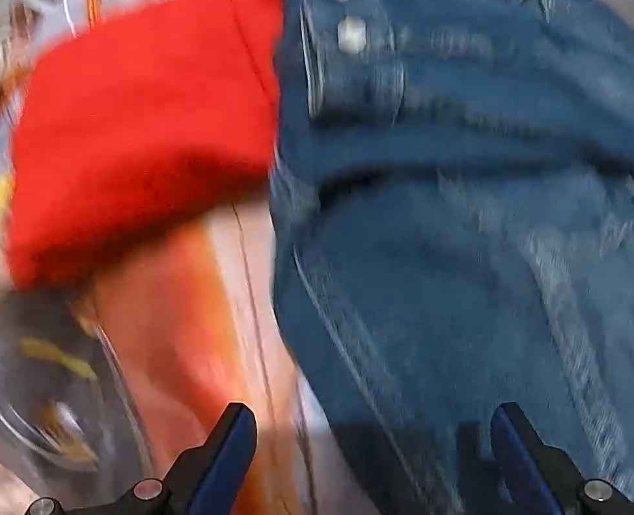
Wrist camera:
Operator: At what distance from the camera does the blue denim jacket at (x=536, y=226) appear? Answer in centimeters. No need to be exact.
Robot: 17
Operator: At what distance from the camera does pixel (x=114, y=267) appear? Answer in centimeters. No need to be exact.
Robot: 22
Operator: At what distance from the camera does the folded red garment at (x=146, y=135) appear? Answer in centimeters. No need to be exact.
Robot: 21
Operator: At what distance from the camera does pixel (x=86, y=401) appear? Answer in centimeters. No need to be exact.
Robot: 17
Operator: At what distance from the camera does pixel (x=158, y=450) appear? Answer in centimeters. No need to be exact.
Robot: 15
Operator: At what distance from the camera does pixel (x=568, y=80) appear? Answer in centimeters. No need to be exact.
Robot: 23
